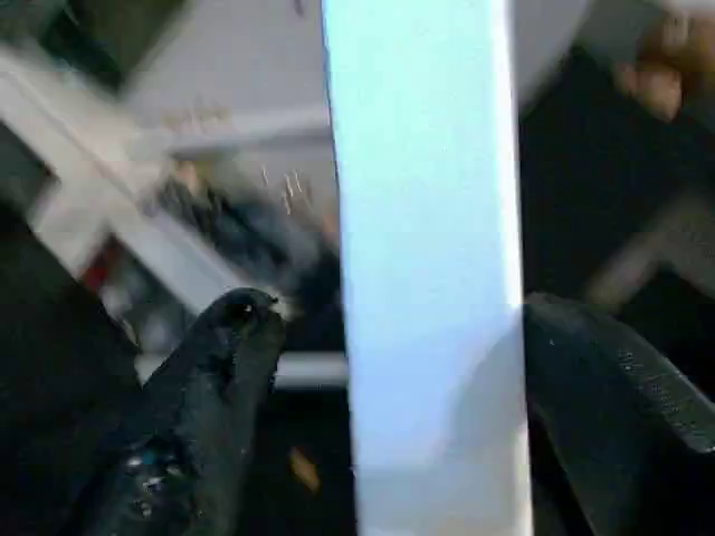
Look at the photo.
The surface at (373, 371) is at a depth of 96 millimetres.
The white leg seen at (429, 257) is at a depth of 92 millimetres.
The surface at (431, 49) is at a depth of 88 millimetres.
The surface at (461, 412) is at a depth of 95 millimetres.
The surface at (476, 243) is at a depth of 91 millimetres.
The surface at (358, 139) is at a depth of 90 millimetres.
